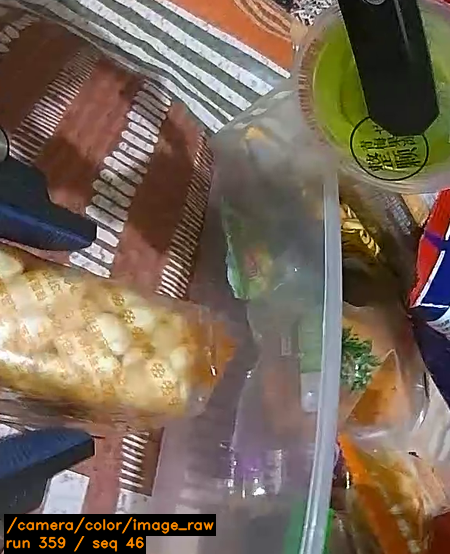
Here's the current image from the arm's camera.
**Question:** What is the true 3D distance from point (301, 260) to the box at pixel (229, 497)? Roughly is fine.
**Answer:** 7cm

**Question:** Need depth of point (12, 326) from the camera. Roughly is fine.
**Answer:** 9cm

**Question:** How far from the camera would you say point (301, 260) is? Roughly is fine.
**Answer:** 13cm

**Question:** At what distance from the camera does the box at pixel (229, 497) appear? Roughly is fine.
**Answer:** 11cm

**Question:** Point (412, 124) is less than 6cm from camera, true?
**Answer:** no

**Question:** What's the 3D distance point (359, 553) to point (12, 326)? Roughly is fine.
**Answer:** 12cm

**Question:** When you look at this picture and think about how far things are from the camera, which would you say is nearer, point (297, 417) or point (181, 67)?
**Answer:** point (297, 417)

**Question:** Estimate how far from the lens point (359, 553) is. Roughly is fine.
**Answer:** 12cm

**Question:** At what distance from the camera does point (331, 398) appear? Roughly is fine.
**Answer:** 10cm

